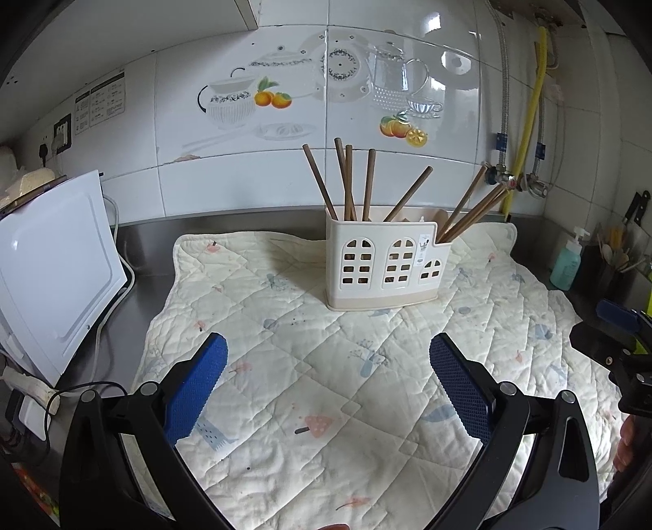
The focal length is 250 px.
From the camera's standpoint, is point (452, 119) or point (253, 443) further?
point (452, 119)

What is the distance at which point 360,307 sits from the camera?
0.38 meters

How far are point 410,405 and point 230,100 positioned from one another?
52.6cm

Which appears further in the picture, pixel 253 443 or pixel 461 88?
pixel 461 88

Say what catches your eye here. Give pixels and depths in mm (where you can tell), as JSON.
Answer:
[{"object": "steel counter", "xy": [143, 237], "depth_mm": 431}, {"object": "quilted mat", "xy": [326, 387], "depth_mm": 256}, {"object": "cream utensil holder", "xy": [387, 265], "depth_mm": 346}, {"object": "white appliance", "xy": [57, 269]}]

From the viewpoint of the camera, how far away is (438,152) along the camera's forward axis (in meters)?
0.44

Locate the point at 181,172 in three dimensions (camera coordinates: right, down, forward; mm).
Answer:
(-280, -174, 398)

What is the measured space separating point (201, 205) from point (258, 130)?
182 mm

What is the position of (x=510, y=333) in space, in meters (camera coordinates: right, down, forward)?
(0.291, 0.112, 0.313)

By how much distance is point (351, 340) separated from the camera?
1.055 ft

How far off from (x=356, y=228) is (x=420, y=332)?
17.4cm

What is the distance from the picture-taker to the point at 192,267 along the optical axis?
442mm

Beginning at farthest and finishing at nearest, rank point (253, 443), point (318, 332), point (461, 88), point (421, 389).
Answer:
point (461, 88), point (318, 332), point (421, 389), point (253, 443)

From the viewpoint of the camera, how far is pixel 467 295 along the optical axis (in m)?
0.41

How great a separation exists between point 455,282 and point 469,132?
0.32m

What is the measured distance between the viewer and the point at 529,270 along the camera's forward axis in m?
0.50

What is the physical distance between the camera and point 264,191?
1.455ft

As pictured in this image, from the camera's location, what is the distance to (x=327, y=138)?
1.345 ft
